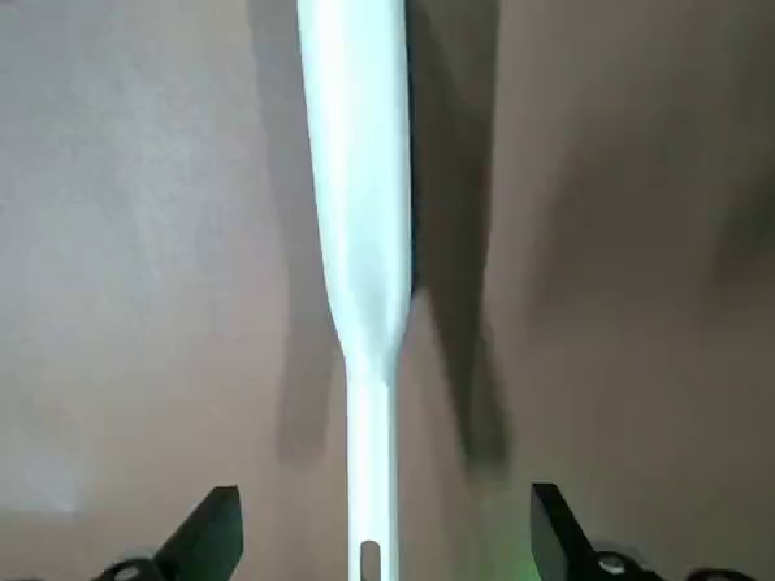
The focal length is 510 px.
<question>For the hand to aim right at the slim white brush, up or down according to its camera?</question>
<answer>up</answer>
<question>Project the fingertip-to-slim white brush vector onto the approach axis: how long is it? Give it in inches. Digits only.</question>
<answer>1.7</answer>
<question>Is the slim white brush sitting left or right of the fingertips?</question>
<answer>left</answer>
